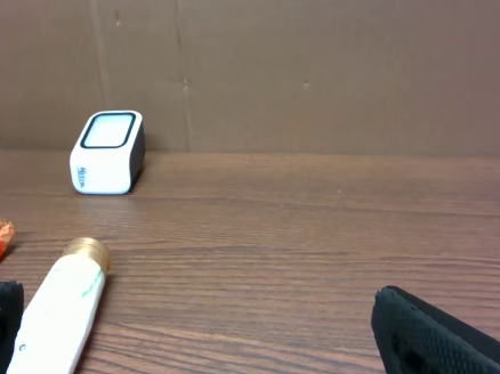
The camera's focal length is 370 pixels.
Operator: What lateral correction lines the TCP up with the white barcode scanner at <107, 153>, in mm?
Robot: That's 130 millimetres to the left.
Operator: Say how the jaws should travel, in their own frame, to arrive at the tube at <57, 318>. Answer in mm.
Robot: Move 111 millimetres to the left, 158 millimetres down and 141 millimetres forward.
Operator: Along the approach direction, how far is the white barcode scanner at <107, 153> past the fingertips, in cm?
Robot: About 41.1 centimetres.
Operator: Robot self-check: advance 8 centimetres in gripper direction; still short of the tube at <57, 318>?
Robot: yes
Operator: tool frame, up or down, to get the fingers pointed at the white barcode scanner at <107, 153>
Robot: Move the gripper down.
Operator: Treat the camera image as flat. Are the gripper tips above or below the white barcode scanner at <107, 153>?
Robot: In the camera image, the gripper tips are below the white barcode scanner at <107, 153>.
